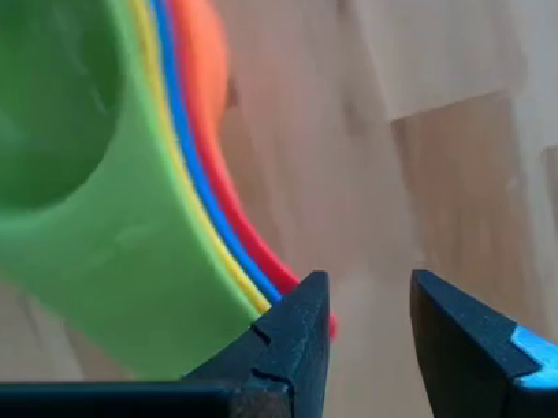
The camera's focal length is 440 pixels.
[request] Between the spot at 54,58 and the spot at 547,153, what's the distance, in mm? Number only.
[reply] 163
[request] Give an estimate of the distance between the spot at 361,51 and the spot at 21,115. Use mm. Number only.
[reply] 116
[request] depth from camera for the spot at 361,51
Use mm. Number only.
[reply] 137
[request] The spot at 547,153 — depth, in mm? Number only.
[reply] 131
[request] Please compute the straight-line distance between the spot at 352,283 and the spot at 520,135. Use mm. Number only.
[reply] 72
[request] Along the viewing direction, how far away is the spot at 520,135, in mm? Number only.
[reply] 131
